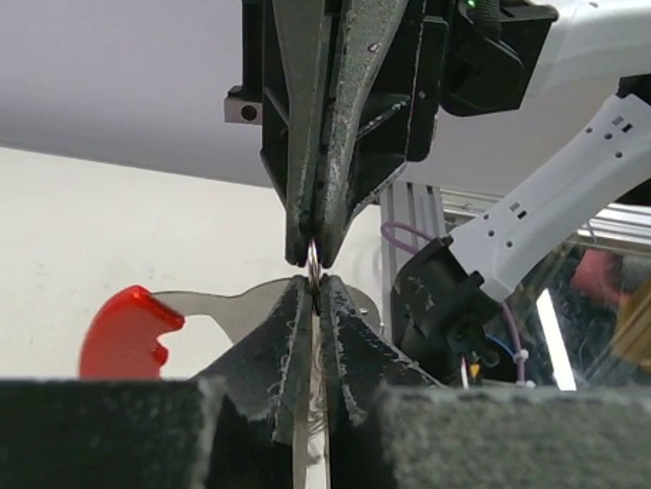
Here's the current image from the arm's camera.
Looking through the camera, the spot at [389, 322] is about 0.621 metres away.
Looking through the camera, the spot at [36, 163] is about 0.718 metres away.
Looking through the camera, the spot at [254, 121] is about 0.209 metres away.
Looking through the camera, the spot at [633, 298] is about 0.722 metres away.
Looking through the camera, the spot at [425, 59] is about 0.186 metres away.
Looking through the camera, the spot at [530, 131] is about 0.751 metres away.
